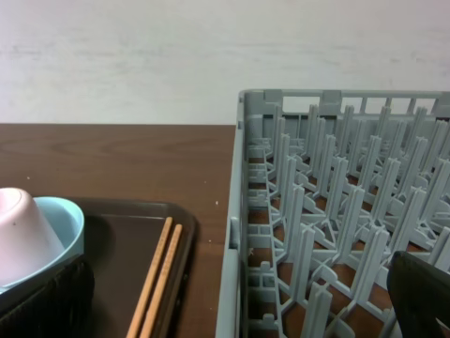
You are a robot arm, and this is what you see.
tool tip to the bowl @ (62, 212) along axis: 19.5 centimeters
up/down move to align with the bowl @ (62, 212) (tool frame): 10.3 centimeters down
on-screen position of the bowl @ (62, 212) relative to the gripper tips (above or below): Above
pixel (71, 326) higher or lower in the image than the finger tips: Lower
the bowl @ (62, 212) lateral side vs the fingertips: Left
